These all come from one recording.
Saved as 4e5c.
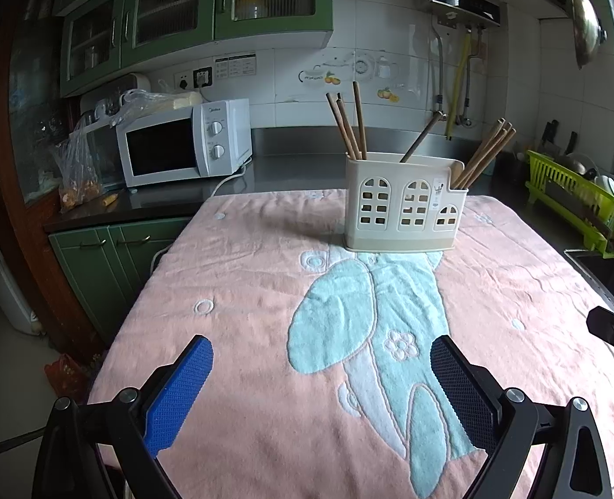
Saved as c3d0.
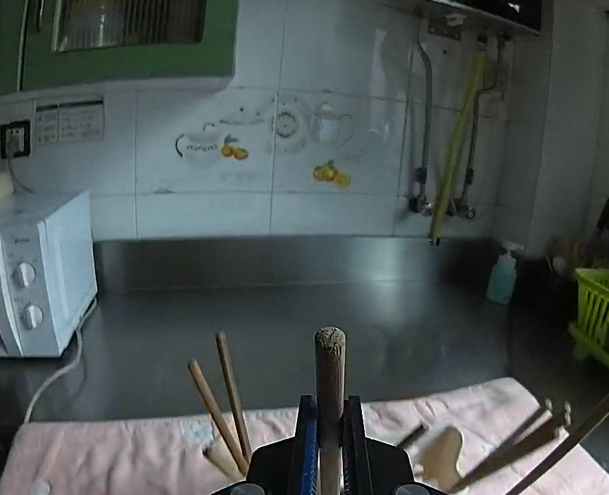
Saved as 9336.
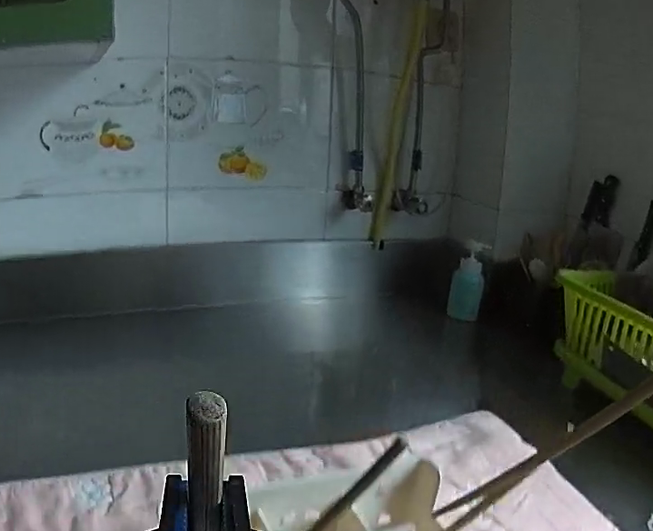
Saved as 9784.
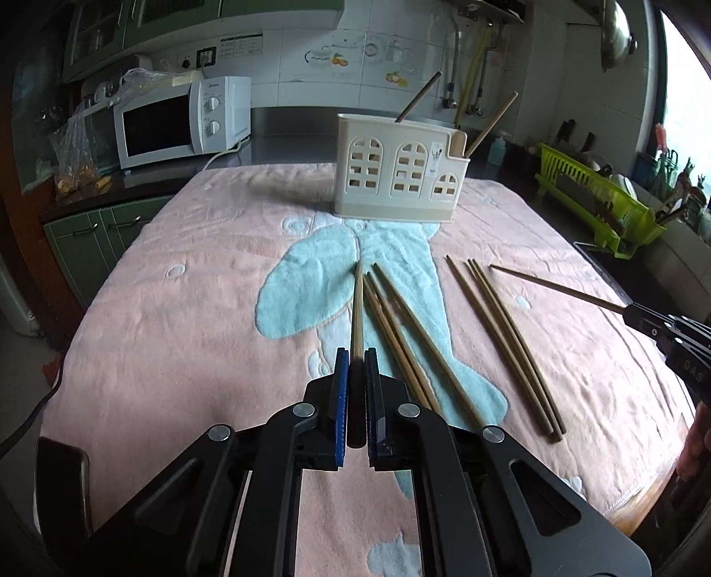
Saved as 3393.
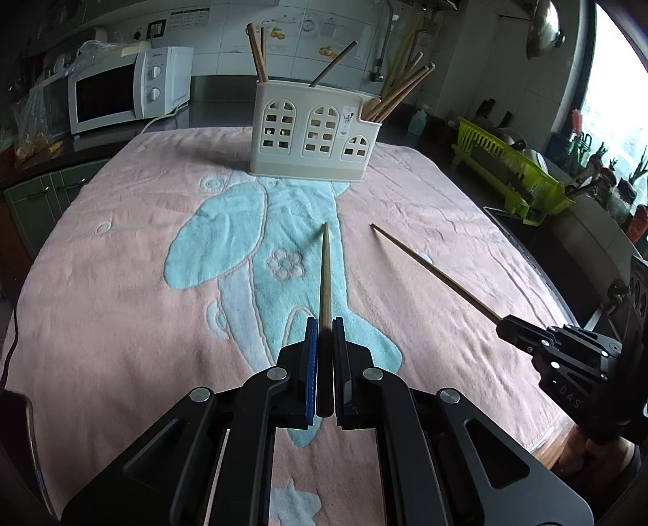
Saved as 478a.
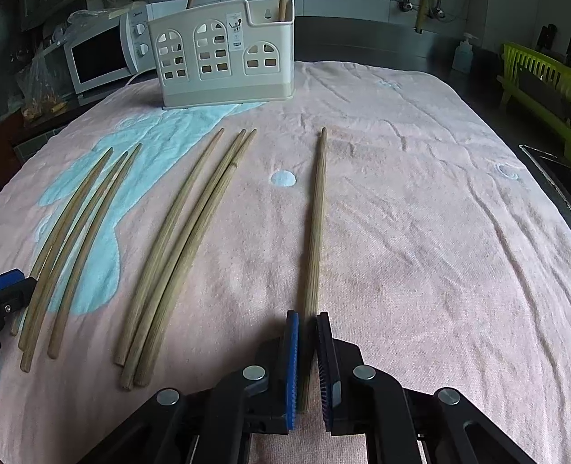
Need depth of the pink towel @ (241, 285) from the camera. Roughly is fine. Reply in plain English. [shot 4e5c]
Close to 35 cm.
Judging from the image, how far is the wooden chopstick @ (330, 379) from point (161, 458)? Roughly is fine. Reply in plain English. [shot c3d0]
I get 46 cm.
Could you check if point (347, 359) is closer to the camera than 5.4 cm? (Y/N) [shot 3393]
N
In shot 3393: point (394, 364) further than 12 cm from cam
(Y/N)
Y
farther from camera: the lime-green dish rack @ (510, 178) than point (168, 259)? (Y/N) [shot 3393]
Y
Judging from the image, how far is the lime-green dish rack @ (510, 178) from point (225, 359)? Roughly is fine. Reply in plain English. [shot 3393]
I get 81 cm.
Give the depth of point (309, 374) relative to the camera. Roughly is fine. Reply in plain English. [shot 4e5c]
About 24 cm from the camera.
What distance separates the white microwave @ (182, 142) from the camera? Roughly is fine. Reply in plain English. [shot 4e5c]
Maybe 75 cm.
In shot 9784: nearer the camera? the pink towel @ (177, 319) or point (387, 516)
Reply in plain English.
The nearer one is point (387, 516).
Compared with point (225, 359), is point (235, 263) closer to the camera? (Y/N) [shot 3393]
N
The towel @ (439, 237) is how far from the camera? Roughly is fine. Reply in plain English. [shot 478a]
The towel @ (439, 237) sits about 16 cm away.
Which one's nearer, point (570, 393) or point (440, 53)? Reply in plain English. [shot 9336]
It's point (570, 393).
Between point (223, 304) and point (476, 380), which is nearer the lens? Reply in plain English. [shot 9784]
point (476, 380)
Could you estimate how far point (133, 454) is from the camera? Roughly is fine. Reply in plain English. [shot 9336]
The camera is 58 cm from point (133, 454).
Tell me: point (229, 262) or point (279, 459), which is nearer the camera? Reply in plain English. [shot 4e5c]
Point (279, 459) is in front.
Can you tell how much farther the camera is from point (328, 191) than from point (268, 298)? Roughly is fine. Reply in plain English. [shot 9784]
Depth difference is 21 cm.
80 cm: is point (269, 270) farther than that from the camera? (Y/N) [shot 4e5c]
N
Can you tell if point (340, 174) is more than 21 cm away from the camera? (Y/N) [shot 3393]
Y
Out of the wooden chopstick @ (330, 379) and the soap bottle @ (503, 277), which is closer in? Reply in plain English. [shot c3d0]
Looks like the wooden chopstick.
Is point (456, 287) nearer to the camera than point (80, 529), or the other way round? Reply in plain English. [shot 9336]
It looks like point (80, 529) is nearer.
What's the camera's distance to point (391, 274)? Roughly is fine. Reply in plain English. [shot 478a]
Point (391, 274) sits about 14 cm away.
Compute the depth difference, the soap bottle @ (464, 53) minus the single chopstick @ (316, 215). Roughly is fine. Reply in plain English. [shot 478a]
49 cm.
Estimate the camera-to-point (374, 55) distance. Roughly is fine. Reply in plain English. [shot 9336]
The camera is 112 cm from point (374, 55).
